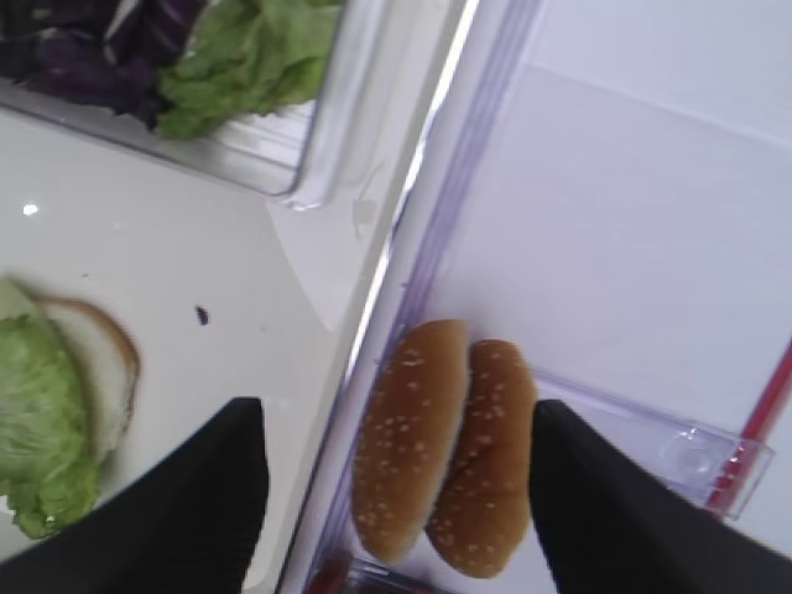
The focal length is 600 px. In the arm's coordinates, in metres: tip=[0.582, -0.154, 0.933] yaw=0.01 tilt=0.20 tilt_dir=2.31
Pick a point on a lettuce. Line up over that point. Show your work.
Lettuce: pixel (47, 469)
Spot straight below the gripper: (443, 271)
Offset right in the image ≈ -0.175 m
Offset up in the image ≈ -0.090 m
Image right, in the arm's axes = (cos(yaw), sin(yaw)) = (cos(0.01), sin(0.01)) = (1.000, 0.010)
Image up, in the arm's axes = (-sin(yaw), cos(yaw)) = (-0.010, 1.000)
Move = offset right × image right + offset up × image up = -0.175 × (1.000, 0.010) + (-0.090) × (-0.010, 1.000) = (-0.174, -0.092) m
New position = tip + move = (0.582, -0.154) + (-0.174, -0.092) = (0.408, -0.246) m
Distance to move = √((-0.174)² + (-0.092)²) = 0.197 m
Lined up before moving (within 0.02 m)? 0.197 ≥ 0.02, so no
